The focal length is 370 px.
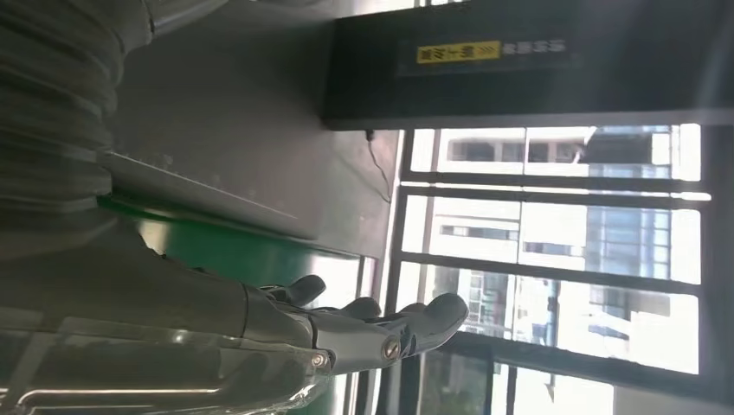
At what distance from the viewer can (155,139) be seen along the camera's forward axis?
25.9 cm

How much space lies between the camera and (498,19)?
1.315 feet

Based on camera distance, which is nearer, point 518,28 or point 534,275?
point 518,28

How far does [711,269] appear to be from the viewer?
7.167 feet

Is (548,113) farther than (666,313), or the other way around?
(666,313)

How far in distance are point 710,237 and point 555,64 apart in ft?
8.704

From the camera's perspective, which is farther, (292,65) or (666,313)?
(666,313)

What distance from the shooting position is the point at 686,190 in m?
2.311

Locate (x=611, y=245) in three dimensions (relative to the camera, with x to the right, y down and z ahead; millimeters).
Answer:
(1614, 214, 2426)

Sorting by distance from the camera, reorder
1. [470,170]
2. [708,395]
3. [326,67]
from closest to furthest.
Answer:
1. [326,67]
2. [708,395]
3. [470,170]

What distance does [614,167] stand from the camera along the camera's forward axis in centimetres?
251.1

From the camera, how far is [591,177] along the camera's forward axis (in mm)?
2561

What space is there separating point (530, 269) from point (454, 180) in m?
0.876

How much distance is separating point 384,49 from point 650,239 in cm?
262.8

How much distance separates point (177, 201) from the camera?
0.952 ft

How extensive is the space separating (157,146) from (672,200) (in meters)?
2.944

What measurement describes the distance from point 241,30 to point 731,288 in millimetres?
2921

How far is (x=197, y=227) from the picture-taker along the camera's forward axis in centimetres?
34.1

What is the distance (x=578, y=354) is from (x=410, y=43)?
8.497ft

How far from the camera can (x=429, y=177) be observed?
10.097ft

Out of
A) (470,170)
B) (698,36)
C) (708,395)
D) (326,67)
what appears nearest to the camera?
(698,36)

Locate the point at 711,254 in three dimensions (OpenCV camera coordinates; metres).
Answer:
(2.057, 0.251, 2.198)

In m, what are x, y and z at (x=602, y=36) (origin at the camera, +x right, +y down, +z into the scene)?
(0.231, -0.171, 0.359)
